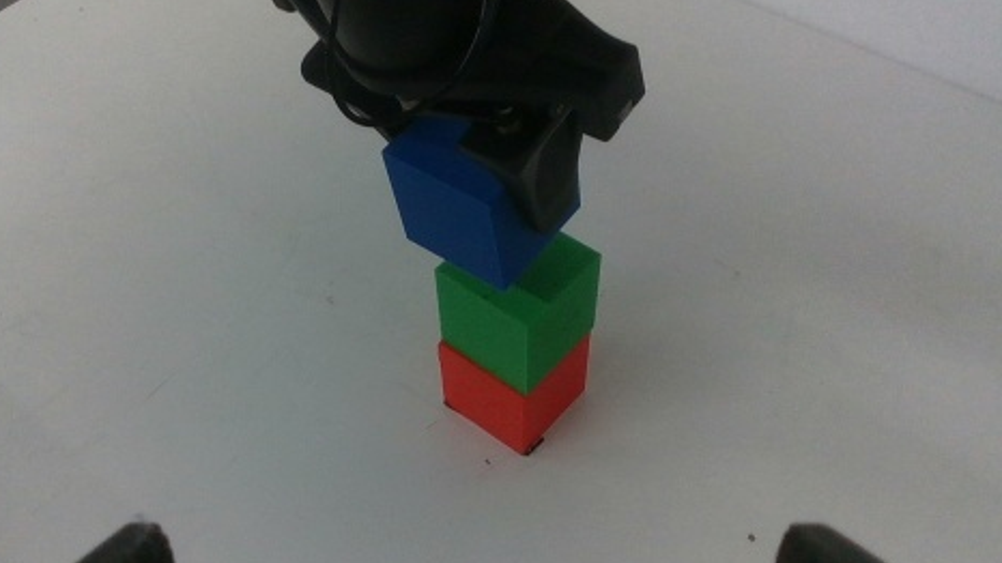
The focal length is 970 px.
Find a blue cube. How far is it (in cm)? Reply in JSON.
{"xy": [467, 198], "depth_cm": 32.9}
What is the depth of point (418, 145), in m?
0.341
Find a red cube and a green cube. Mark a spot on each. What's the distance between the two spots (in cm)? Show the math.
Red cube: pixel (510, 398), depth ≈ 43.2 cm
Green cube: pixel (521, 314), depth ≈ 38.5 cm
Difference across the image ≈ 3.6 cm
Depth difference = 43.2 − 38.5 = 4.7 cm
Straight-line distance = √(difference across the image² + depth difference²) = √(3.6² + 4.7²) = 5.9 cm
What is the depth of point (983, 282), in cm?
50.5
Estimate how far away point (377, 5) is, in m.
0.262
